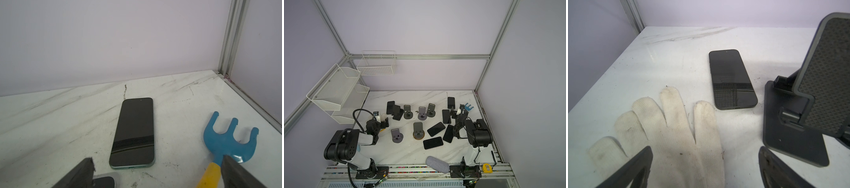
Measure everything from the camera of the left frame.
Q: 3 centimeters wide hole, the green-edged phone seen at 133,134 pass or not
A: No.
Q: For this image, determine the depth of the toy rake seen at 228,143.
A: That's 7.9 inches.
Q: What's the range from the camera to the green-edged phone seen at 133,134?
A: It's about 9.4 inches away.
